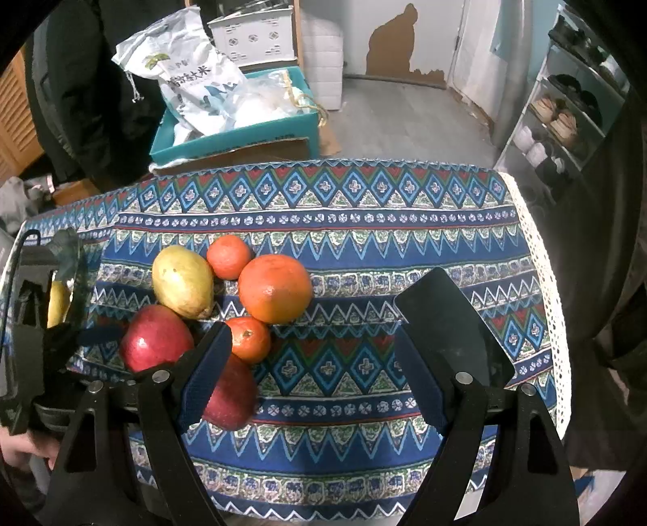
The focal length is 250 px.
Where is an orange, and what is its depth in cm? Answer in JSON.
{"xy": [275, 287], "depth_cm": 20.3}
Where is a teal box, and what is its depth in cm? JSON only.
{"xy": [297, 126], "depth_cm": 43.0}
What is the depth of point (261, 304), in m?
0.20
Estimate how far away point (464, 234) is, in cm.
27.3
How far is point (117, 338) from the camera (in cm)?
21.1
